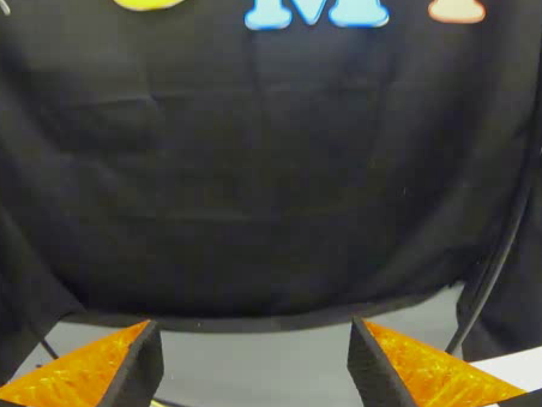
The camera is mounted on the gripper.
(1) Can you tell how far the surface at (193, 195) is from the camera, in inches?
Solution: 41.9 inches
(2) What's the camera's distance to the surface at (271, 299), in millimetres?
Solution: 1323 millimetres
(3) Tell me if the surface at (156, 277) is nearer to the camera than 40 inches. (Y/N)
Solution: N
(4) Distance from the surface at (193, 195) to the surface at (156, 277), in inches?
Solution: 15.2 inches
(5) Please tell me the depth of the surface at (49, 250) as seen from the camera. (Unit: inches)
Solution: 44.6 inches
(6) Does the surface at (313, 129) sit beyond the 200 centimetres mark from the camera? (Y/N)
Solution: N
